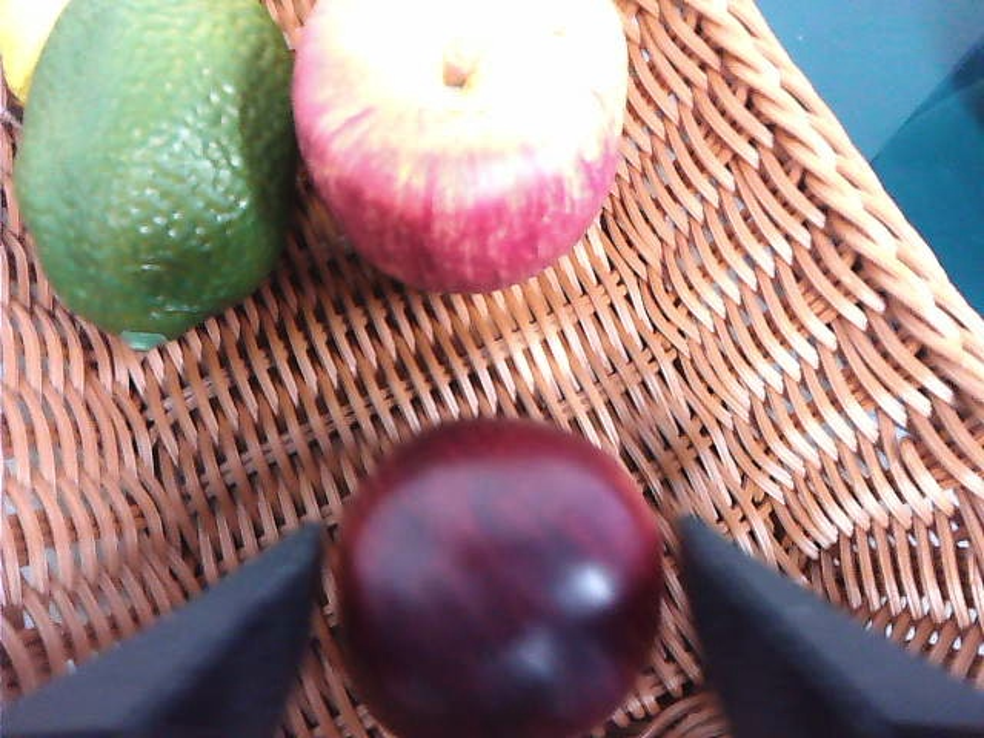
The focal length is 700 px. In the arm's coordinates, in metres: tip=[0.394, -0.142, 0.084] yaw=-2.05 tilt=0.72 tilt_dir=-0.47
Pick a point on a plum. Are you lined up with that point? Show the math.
Plum: pixel (500, 591)
Where the gripper would land if it went straight down: (509, 537)
Offset right in the picture ~ -0.002 m
Offset up in the picture ~ -0.010 m
Picture right, in the arm's axes = (cos(yaw), sin(yaw)) = (cos(-2.05), sin(-2.05)) = (-0.461, -0.887)
Picture up, in the arm's axes = (-sin(yaw), cos(yaw)) = (0.887, -0.461)
Move = offset right * picture right + offset up * picture up = -0.002 * (-0.461, -0.887) + (-0.010) * (0.887, -0.461) = (-0.008, 0.006) m
Target = tip + move = (0.394, -0.142) + (-0.008, 0.006) = (0.386, -0.136) m
Length of the move = sqrt((-0.008)**2 + 0.006**2) = 0.010 m
Lined up (within 0.02 m)? 0.010 < 0.02, so yes
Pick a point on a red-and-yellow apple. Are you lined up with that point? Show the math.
Red-and-yellow apple: pixel (463, 139)
Where the gripper would land if it went straight down: (509, 537)
Offset right in the picture ~ -0.007 m
Offset up in the picture ~ 0.067 m
Picture right, in the arm's axes = (cos(yaw), sin(yaw)) = (cos(-2.05), sin(-2.05)) = (-0.461, -0.887)
Picture up, in the arm's axes = (-sin(yaw), cos(yaw)) = (0.887, -0.461)
Move = offset right * picture right + offset up * picture up = -0.007 * (-0.461, -0.887) + 0.067 * (0.887, -0.461) = (0.063, -0.025) m
Target = tip + move = (0.394, -0.142) + (0.063, -0.025) = (0.457, -0.167) m
Length of the move = sqrt(0.063**2 + (-0.025)**2) = 0.068 m
Lined up (within 0.02 m)? 0.068 >= 0.02, so no
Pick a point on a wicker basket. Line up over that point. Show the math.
Wicker basket: pixel (769, 386)
Where the gripper would land if it went straight down: (509, 537)
Offset right in the picture ~ 0.060 m
Offset up in the picture ~ 0.038 m
Picture right, in the arm's axes = (cos(yaw), sin(yaw)) = (cos(-2.05), sin(-2.05)) = (-0.461, -0.887)
Picture up, in the arm's axes = (-sin(yaw), cos(yaw)) = (0.887, -0.461)
Move = offset right * picture right + offset up * picture up = 0.060 * (-0.461, -0.887) + 0.038 * (0.887, -0.461) = (0.006, -0.071) m
Target = tip + move = (0.394, -0.142) + (0.006, -0.071) = (0.400, -0.213) m
Length of the move = sqrt(0.006**2 + (-0.071)**2) = 0.071 m
Lined up already (within 0.02 m)? 0.071 >= 0.02, so no
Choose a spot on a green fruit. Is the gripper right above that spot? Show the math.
Green fruit: pixel (156, 162)
Where the gripper would land if it went straight down: (509, 537)
Offset right in the picture ~ -0.069 m
Offset up in the picture ~ 0.071 m
Picture right, in the arm's axes = (cos(yaw), sin(yaw)) = (cos(-2.05), sin(-2.05)) = (-0.461, -0.887)
Picture up, in the arm's axes = (-sin(yaw), cos(yaw)) = (0.887, -0.461)
Move = offset right * picture right + offset up * picture up = -0.069 * (-0.461, -0.887) + 0.071 * (0.887, -0.461) = (0.095, 0.028) m
Target = tip + move = (0.394, -0.142) + (0.095, 0.028) = (0.489, -0.114) m
Length of the move = sqrt(0.095**2 + 0.028**2) = 0.099 m
Lined up (within 0.02 m)? 0.099 >= 0.02, so no
